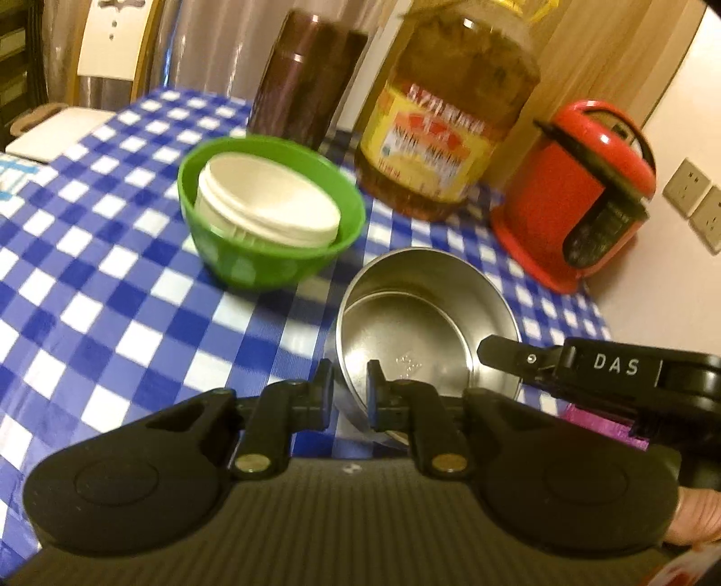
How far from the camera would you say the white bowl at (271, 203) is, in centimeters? 30.1
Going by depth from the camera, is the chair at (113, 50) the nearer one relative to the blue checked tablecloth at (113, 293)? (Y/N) N.
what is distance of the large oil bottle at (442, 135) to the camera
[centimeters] 34.3
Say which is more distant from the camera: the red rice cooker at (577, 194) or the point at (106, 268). red rice cooker at (577, 194)
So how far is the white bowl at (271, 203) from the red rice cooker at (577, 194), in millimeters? 384
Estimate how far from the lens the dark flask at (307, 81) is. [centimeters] 36.0
